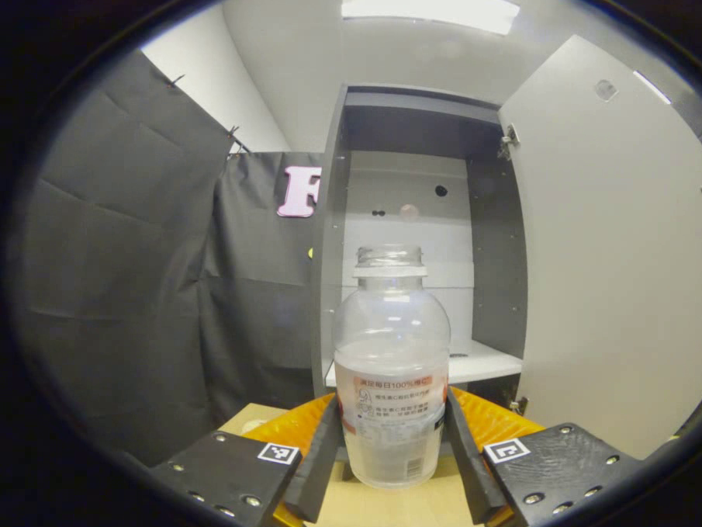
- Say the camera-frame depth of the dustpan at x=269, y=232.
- No dustpan in this image.
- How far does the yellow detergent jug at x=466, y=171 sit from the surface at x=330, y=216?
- Can't see any yellow detergent jug.
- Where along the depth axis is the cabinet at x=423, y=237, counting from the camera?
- Around 653 mm.
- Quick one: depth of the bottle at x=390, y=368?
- Around 100 mm.
